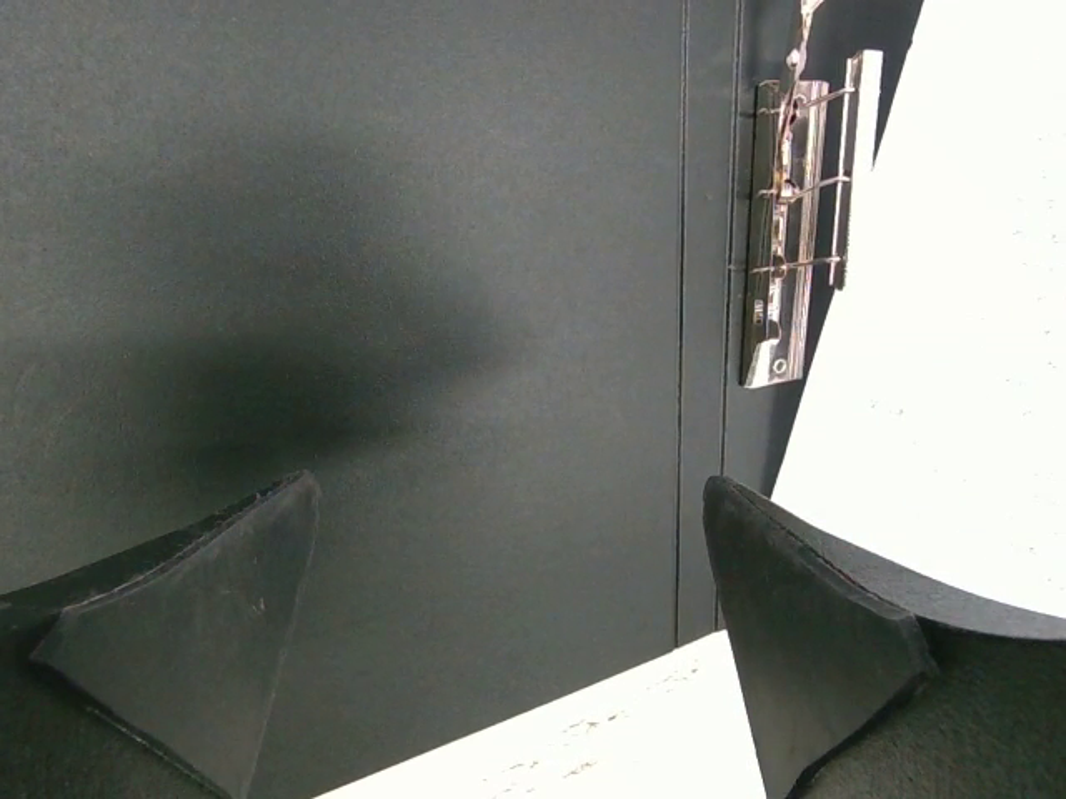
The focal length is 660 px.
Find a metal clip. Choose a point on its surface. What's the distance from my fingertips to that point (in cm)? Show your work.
Where the fingertips would meet: at (508, 490), depth ≈ 14.9 cm
Metal clip: at (790, 120), depth ≈ 20.4 cm
Ahead = object depth - fingertip depth = 20.4 - 14.9 = 5.5 cm
Right of the fingertips ≈ 8.6 cm
Down from the fingertips ≈ -10.9 cm
Straight-line distance = √(ahead² + right² + down²) = √(5.5² + 8.6² + (-10.9)²) = 14.9 cm
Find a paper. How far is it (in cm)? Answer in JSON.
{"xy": [926, 448], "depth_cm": 29.2}
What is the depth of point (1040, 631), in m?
0.061
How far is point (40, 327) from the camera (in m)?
0.139
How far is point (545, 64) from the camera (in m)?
0.168
